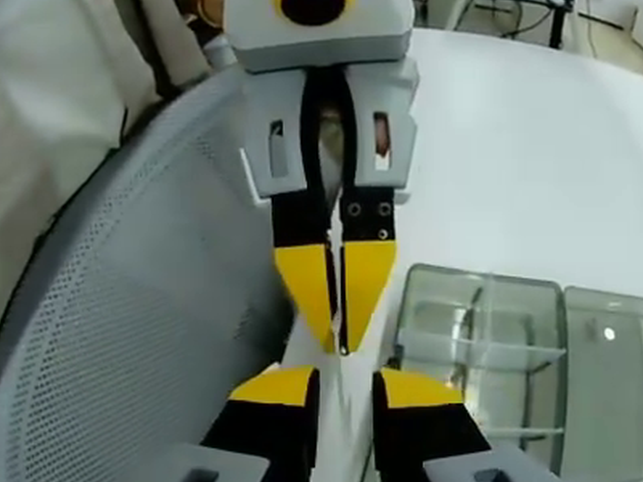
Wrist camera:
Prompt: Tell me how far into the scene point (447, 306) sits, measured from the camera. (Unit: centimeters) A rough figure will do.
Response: 25 centimetres.

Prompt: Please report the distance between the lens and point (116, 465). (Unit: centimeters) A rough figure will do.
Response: 15 centimetres.

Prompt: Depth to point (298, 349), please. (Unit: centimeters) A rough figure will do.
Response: 25 centimetres.

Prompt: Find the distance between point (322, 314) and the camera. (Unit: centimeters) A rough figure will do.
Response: 13 centimetres.

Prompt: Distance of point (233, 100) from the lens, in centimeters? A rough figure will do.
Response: 26 centimetres.

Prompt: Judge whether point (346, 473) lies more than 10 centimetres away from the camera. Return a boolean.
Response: True

